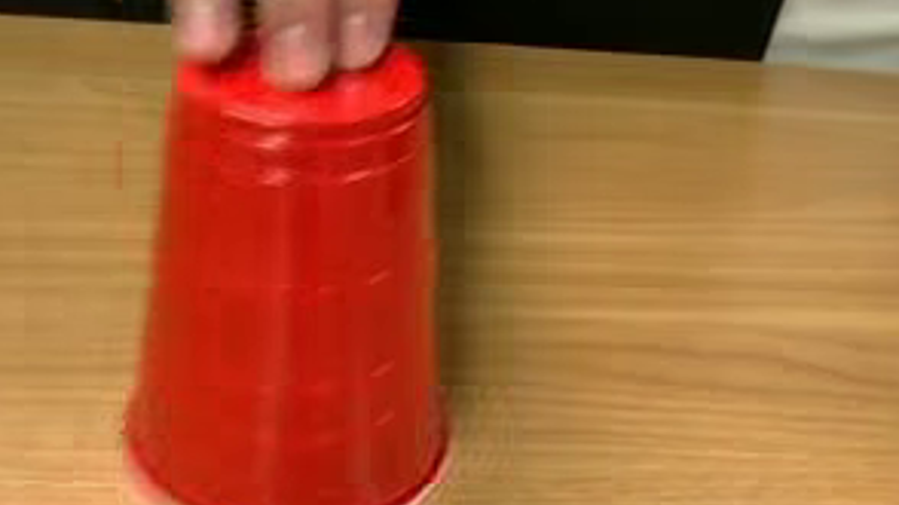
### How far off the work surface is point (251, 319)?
6.6 cm

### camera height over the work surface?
23.1 cm

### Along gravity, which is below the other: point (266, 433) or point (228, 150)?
point (266, 433)

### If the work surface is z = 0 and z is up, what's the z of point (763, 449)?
0.0 cm

